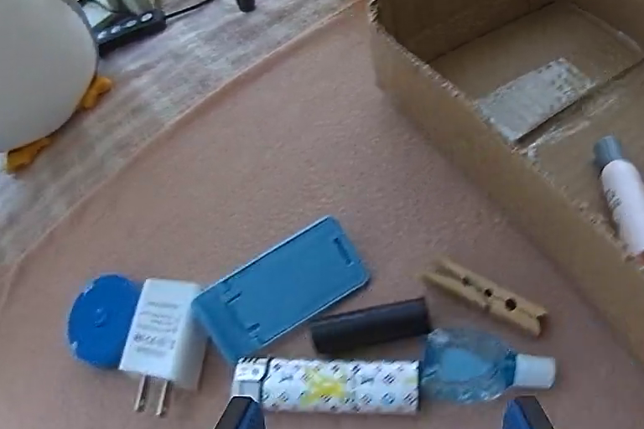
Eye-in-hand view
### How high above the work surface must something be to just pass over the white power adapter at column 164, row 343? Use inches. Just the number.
0.9

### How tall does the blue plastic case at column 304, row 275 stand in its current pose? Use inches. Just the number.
0.8

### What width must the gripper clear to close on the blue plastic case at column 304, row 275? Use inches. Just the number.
1.4

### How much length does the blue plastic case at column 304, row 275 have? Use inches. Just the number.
3.0

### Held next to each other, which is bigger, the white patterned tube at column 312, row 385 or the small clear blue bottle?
white patterned tube

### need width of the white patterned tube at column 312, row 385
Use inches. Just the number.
0.9

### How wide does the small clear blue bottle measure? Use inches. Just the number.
1.1

